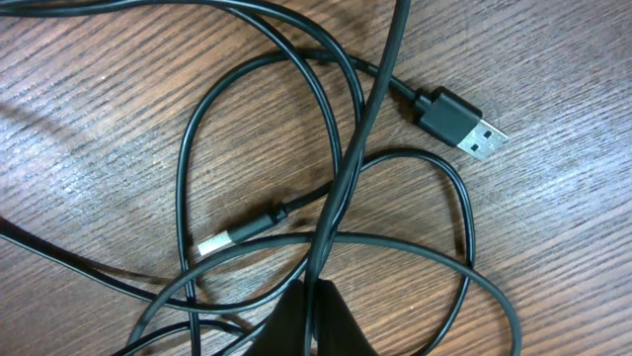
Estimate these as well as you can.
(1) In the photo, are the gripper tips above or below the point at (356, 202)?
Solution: below
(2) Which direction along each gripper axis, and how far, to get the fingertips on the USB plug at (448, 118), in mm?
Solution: 45 to the right / 45 up / 32 forward
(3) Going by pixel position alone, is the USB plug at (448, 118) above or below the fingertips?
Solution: above
